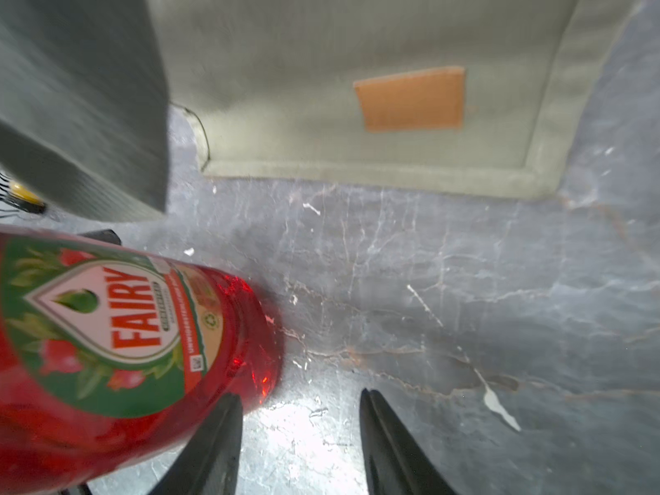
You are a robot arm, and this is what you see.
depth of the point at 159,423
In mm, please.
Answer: Around 92 millimeters.
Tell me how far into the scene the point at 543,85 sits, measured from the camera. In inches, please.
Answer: Around 4.7 inches.
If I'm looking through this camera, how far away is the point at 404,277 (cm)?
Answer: Around 15.2 centimeters.
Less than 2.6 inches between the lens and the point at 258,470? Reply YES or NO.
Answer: NO.
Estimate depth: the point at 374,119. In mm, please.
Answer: Around 159 millimeters.
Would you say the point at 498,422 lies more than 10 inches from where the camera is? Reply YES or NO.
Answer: NO.
